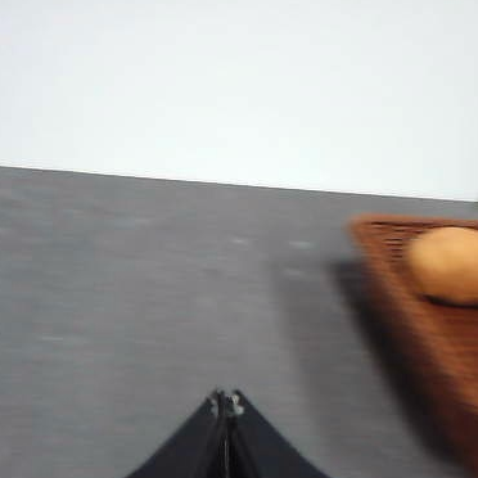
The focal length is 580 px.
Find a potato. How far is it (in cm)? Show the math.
Pixel: (458, 265)
Opposite edges: (469, 229), (469, 303)
Size in pixels = 303 − 229 = 74 px
True size ≈ 6.0 cm
Distance = focal length × true size / size in pixels = 580 × 6.0 / 74 = 47.0 cm
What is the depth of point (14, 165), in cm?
73.4
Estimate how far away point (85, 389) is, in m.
0.36
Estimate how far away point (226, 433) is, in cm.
11.3
